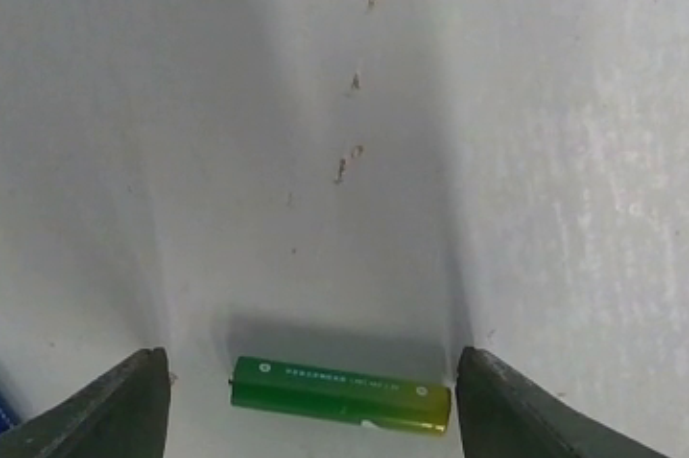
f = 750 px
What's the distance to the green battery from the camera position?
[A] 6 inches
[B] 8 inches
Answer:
A
